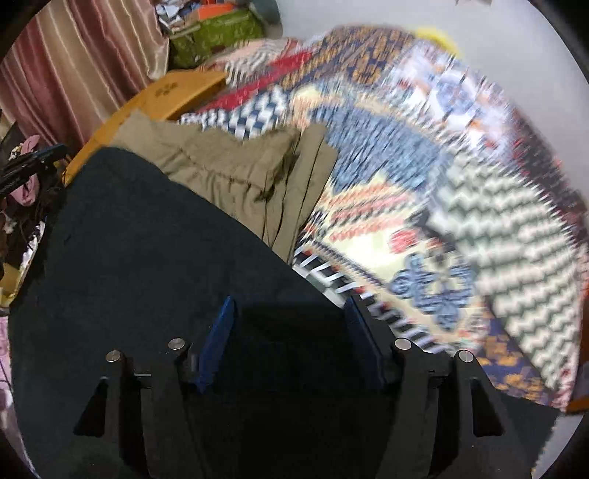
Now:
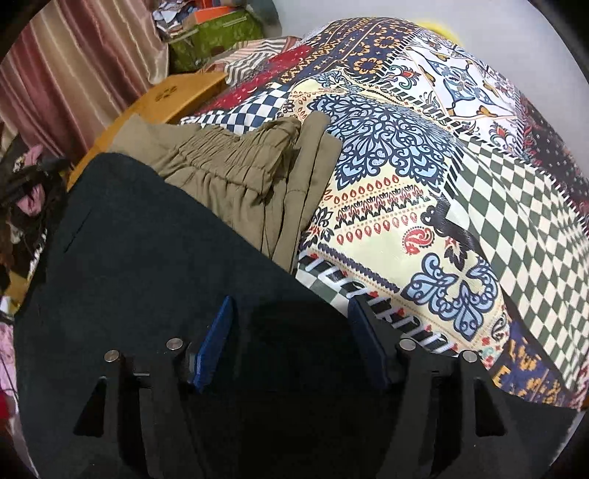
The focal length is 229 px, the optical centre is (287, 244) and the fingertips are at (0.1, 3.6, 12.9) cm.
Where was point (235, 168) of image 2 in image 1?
[239, 168]
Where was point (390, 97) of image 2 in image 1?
[384, 110]
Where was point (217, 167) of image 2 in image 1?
[221, 167]
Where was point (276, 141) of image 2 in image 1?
[278, 145]
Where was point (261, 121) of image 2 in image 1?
[262, 125]
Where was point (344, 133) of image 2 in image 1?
[341, 143]
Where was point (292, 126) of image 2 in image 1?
[293, 133]
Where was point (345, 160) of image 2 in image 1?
[340, 167]
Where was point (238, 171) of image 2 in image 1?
[242, 170]
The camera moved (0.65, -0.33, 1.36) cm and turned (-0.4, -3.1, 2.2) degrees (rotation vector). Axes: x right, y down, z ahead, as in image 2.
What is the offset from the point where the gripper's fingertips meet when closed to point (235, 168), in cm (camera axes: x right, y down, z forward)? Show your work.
Same point in image 1: (239, 168)
Lens distortion: small
Without the rotation = (239, 168) rotated by (0.4, 3.1, -2.2) degrees = (249, 169)
Shift in x = 249 - 235 = 14 px
Pixels from centre = 249 - 287 = -38 px
Depth = (focal length × move right - pixels from centre × move ahead) / shift = (229 × 0.65 - (-38) × 1.36) / 14 = (148.85 - (-51.68)) / 14 = 200.53 / 14 = 14.3 cm
Right of the camera ≈ -3.5 cm
Down from the camera ≈ -5.1 cm
From the fingertips = (right, down, depth) - fingertips = (-3.5, -5.1, 14.3) - (0.1, 3.6, 12.9) = (-3.6, -8.7, 1.4) cm
Between the fingers? no
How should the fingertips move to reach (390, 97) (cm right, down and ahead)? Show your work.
Same point in image 1: (384, 110)
Lens distortion: too large to triangulate
Depth by eye ≈ 20.1 cm
Right of the camera ≈ 11.7 cm
Down from the camera ≈ -16.8 cm
From the fingertips = (right, down, depth) - fingertips = (11.7, -16.8, 20.1) - (0.1, 3.6, 12.9) = (11.6, -20.4, 7.2) cm
Between the fingers? no
